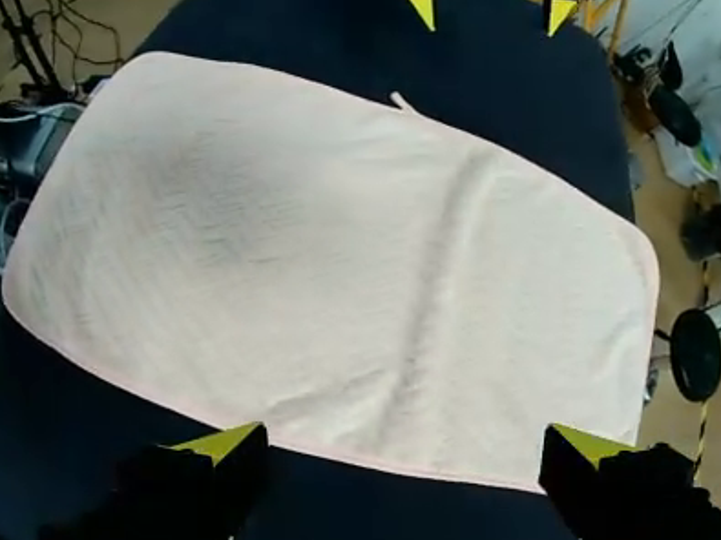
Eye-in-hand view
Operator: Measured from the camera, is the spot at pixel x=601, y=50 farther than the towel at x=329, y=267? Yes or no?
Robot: yes
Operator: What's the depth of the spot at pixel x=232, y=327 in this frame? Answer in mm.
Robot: 304 millimeters
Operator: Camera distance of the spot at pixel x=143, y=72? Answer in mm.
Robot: 359 millimeters
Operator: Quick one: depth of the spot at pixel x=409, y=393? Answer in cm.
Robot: 30.3 centimeters
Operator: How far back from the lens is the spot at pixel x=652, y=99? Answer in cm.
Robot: 103.1 centimeters
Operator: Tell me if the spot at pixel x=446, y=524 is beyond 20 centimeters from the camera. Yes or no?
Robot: yes
